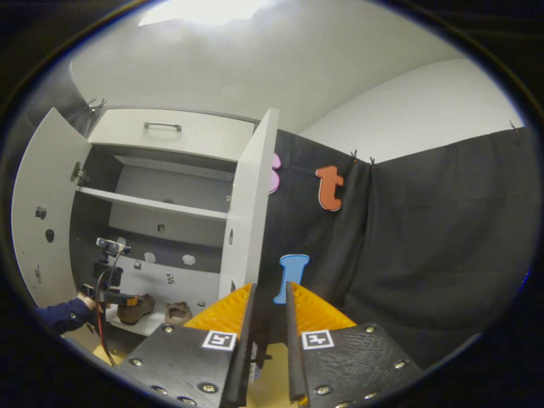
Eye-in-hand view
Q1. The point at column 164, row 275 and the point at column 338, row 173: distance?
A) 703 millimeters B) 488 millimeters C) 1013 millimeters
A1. C)

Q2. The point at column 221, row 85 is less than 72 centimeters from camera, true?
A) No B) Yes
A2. A)

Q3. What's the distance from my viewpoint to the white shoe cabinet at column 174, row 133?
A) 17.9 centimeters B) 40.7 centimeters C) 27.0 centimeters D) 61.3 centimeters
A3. B)

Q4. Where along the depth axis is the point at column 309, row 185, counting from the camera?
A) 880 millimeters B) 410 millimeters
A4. A)

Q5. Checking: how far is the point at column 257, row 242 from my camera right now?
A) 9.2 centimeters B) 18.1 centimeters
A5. B)

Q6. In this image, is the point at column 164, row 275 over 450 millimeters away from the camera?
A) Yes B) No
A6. A)

